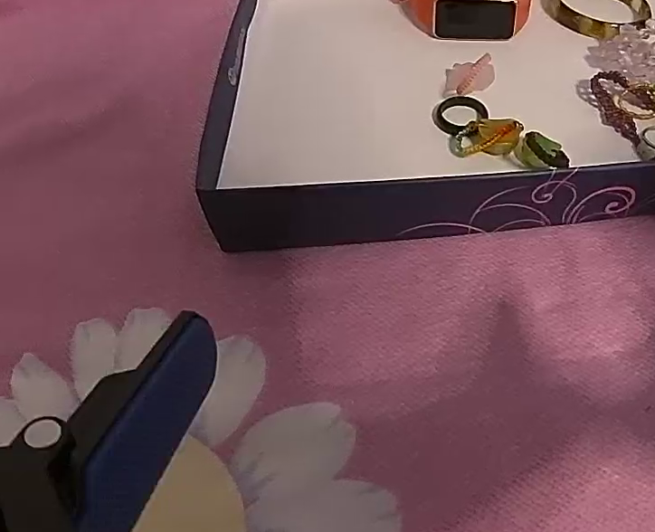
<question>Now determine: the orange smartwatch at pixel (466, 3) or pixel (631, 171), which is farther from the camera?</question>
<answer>The orange smartwatch at pixel (466, 3)</answer>
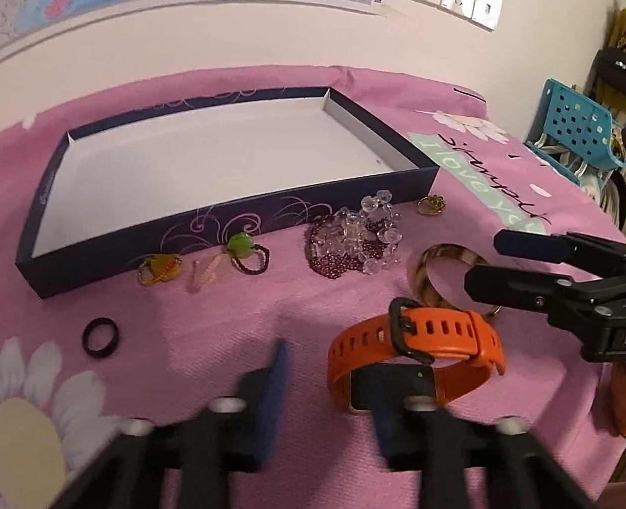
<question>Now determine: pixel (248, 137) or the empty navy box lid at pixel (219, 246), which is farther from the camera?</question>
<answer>Pixel (248, 137)</answer>
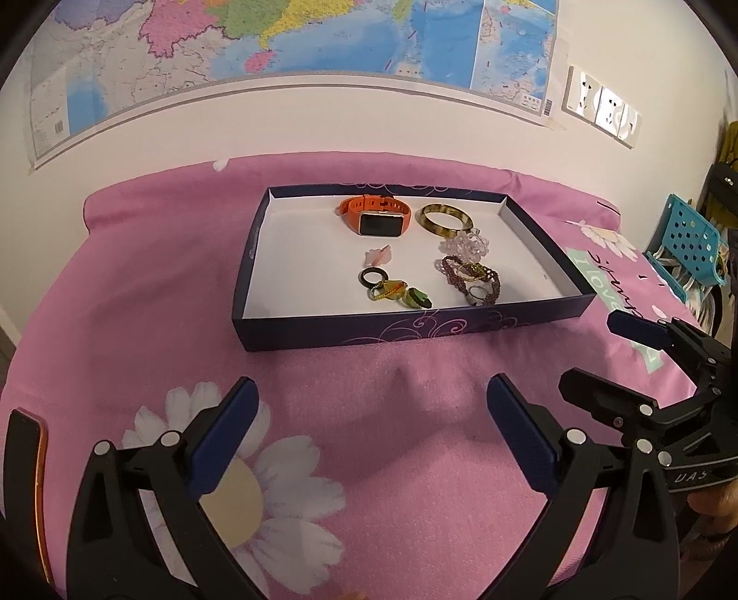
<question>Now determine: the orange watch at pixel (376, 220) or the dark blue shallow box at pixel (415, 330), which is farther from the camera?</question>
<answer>The orange watch</answer>
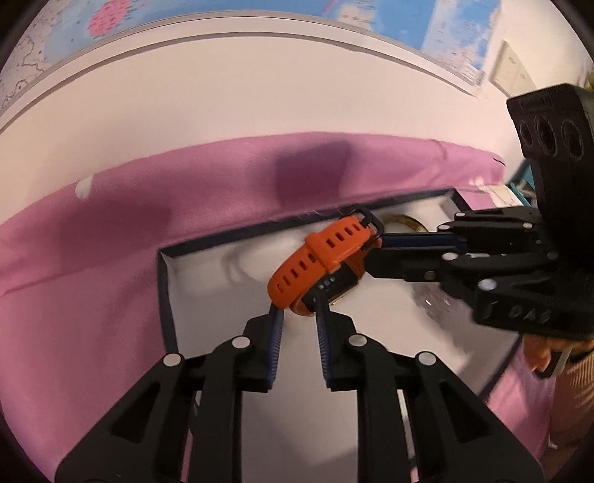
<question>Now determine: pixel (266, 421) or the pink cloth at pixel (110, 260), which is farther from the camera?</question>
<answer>The pink cloth at pixel (110, 260)</answer>
